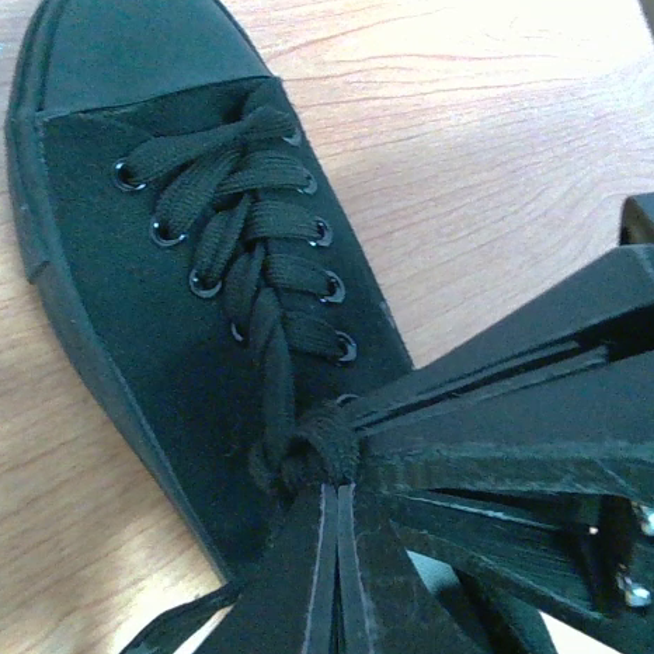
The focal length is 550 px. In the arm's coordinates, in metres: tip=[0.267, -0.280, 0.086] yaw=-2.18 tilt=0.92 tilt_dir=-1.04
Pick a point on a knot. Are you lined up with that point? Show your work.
Knot: at (319, 454)
Where the gripper would land, going straight down: (250, 526)
Offset right in the image ≈ -0.002 m
Offset up in the image ≈ 0.012 m
Image right, in the arm's axes = (cos(yaw), sin(yaw)) = (cos(-2.18), sin(-2.18)) = (-0.572, -0.820)
Image up, in the arm's axes = (-sin(yaw), cos(yaw)) = (0.820, -0.572)
Move = offset right × image right + offset up × image up = -0.002 × (-0.572, -0.820) + 0.012 × (0.820, -0.572) = (0.011, -0.005) m
Goal = tip + move = (0.267, -0.280) + (0.011, -0.005) = (0.278, -0.285) m
Distance to move = √(0.011² + (-0.005)²) = 0.012 m
Lined up (within 0.02 m)? 0.012 < 0.02, so yes
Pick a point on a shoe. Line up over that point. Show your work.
Shoe: at (216, 306)
Where the gripper would land, going straight down: (250, 526)
Offset right in the image ≈ -0.014 m
Offset up in the image ≈ 0.053 m
Image right, in the arm's axes = (cos(yaw), sin(yaw)) = (cos(-2.18), sin(-2.18)) = (-0.572, -0.820)
Image up, in the arm's axes = (-sin(yaw), cos(yaw)) = (0.820, -0.572)
Move = offset right × image right + offset up × image up = -0.014 × (-0.572, -0.820) + 0.053 × (0.820, -0.572) = (0.051, -0.019) m
Goal = tip + move = (0.267, -0.280) + (0.051, -0.019) = (0.318, -0.299) m
Distance to move = √(0.051² + (-0.019)²) = 0.054 m
Lined up already (within 0.02 m)? 0.054 ≥ 0.02, so no
